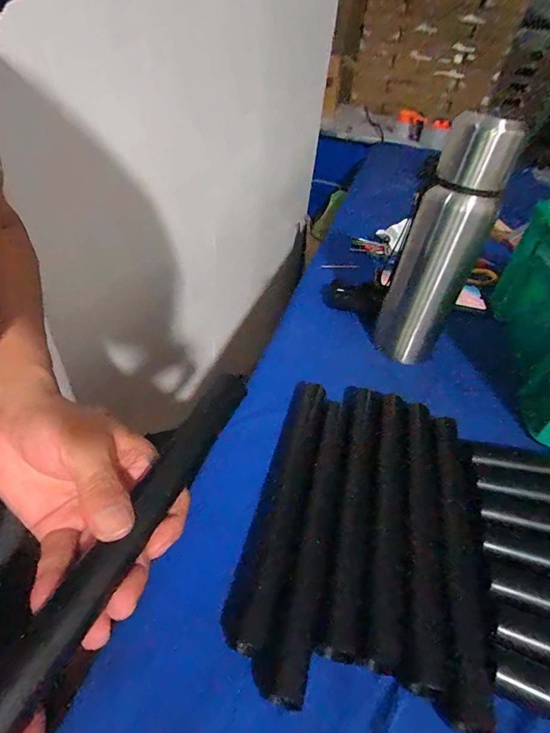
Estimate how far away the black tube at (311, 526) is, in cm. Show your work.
Opposite edges: (323, 389), (268, 699)
Actual size ~ 24.0 cm
Apparent size = sqrt((323 - 268)**2 + (699 - 389)**2) = 315 px
Focal length ~ 390 px
Depth = focal length * actual size / apparent size = 390 * 24.0 / 315 = 29.7 cm
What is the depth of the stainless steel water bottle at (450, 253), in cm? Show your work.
Opposite edges: (498, 117), (395, 362)
Actual size ~ 25.7 cm
Apparent size = sqrt((498 - 395)**2 + (362 - 117)**2) = 266 px
Depth = focal length * actual size / apparent size = 390 * 25.7 / 266 = 37.7 cm
